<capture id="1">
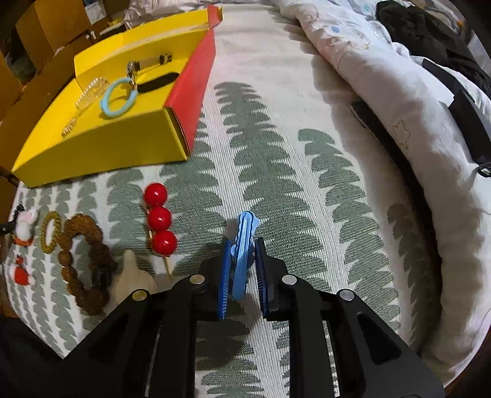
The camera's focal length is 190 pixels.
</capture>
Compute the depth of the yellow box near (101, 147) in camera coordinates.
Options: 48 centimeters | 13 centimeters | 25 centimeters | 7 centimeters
13 centimeters
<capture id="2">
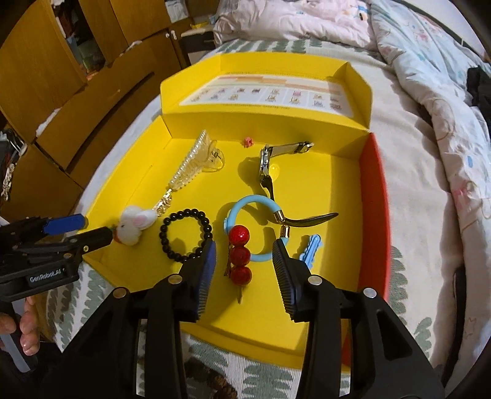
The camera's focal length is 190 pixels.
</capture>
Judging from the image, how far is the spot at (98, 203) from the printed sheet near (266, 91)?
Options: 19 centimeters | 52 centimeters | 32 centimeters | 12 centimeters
32 centimeters
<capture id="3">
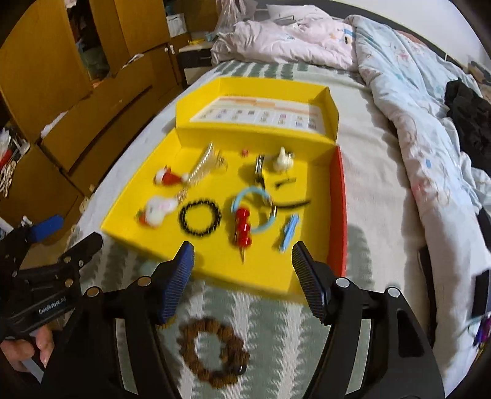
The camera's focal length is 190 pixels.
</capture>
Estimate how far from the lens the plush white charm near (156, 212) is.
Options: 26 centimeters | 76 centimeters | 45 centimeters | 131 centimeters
26 centimeters
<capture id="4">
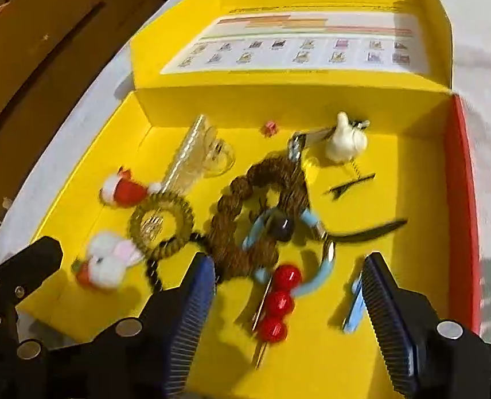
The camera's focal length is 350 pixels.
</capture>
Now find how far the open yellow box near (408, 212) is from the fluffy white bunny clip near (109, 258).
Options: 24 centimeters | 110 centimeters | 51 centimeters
24 centimeters
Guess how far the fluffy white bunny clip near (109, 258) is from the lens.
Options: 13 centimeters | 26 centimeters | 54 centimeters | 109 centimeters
26 centimeters
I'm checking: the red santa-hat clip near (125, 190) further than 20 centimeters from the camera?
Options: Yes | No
Yes
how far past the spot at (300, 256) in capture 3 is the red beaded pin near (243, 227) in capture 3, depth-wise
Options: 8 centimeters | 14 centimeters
14 centimeters
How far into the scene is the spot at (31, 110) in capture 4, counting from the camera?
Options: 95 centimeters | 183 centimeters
95 centimeters
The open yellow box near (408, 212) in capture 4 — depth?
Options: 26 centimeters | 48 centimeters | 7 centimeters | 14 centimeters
26 centimeters
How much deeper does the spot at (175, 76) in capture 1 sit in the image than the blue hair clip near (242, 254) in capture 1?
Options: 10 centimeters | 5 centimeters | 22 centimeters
10 centimeters
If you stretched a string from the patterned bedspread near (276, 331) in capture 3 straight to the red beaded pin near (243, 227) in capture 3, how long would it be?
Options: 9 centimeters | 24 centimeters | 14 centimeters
14 centimeters
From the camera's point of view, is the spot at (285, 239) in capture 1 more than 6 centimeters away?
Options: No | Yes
Yes
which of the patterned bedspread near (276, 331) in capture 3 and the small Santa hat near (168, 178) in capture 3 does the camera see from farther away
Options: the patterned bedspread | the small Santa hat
the small Santa hat
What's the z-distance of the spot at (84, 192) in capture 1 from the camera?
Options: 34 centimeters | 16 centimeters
16 centimeters
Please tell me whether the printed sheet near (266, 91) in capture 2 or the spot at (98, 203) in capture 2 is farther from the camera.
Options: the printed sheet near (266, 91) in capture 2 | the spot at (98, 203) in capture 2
the printed sheet near (266, 91) in capture 2
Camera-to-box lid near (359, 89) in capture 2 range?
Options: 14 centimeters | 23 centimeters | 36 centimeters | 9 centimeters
23 centimeters
